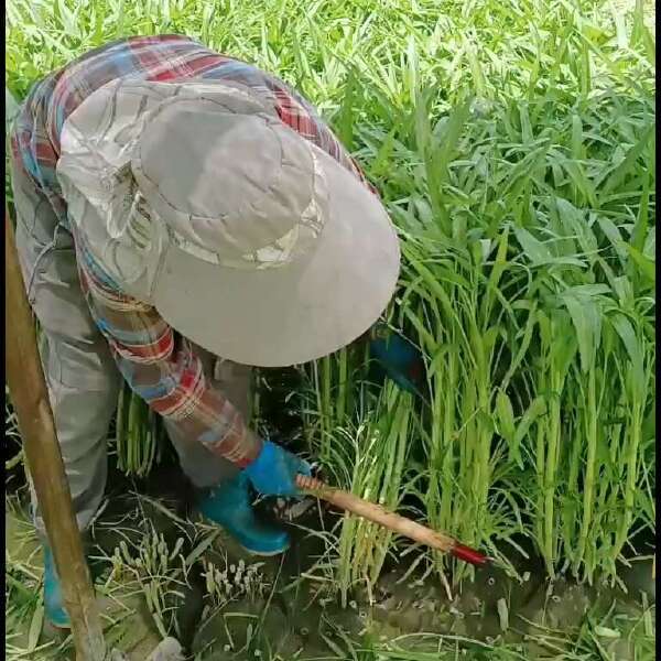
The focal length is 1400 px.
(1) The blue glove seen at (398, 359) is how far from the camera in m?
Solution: 2.31 m
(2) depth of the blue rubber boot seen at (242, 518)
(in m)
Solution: 2.45 m
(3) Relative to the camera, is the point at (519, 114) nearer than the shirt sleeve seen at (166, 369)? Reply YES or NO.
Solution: NO
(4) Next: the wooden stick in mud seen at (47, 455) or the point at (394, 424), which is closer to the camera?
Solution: The wooden stick in mud seen at (47, 455)
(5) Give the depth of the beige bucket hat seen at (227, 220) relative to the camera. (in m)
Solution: 1.72 m
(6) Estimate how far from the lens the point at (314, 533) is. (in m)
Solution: 2.45 m
